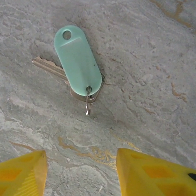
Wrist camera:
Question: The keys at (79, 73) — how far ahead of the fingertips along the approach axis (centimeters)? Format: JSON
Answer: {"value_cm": 3.6}

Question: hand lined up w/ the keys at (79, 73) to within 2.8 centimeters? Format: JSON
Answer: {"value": false}

